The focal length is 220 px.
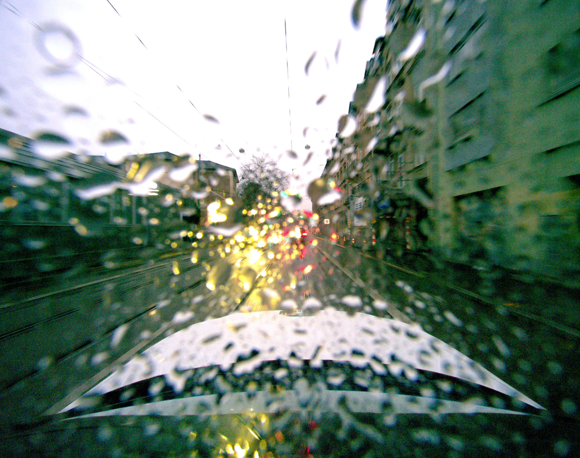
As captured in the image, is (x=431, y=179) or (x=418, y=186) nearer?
(x=431, y=179)

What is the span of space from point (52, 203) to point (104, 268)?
6863 mm

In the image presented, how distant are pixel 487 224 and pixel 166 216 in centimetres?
2425

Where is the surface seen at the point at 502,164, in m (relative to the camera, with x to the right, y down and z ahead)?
(7.00, -2.09, 7.27)

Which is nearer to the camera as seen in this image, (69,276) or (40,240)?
(69,276)

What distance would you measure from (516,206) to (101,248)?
2154 centimetres

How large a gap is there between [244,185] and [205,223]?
38.5 ft

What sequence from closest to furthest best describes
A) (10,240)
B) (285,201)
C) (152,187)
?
(10,240) → (152,187) → (285,201)

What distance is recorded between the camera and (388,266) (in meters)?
13.1

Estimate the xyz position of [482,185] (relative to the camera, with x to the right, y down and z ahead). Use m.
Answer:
(7.00, -1.53, 8.06)

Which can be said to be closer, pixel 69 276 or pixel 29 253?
pixel 69 276

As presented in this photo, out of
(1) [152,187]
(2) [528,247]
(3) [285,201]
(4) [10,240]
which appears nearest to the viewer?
(2) [528,247]

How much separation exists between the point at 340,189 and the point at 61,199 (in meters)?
29.8

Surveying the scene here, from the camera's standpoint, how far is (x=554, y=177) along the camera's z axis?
5.90 metres

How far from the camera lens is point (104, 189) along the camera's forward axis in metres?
14.9

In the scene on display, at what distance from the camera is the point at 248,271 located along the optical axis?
7.75 m

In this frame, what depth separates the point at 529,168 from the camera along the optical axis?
6422mm

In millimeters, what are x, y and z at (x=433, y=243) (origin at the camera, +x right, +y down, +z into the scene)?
(7099, 815, 11048)

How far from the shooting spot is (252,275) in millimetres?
7121

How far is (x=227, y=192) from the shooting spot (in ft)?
149

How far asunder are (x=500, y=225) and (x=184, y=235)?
27.8m

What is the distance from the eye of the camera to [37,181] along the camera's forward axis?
10.9 metres

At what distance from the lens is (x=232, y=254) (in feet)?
42.2
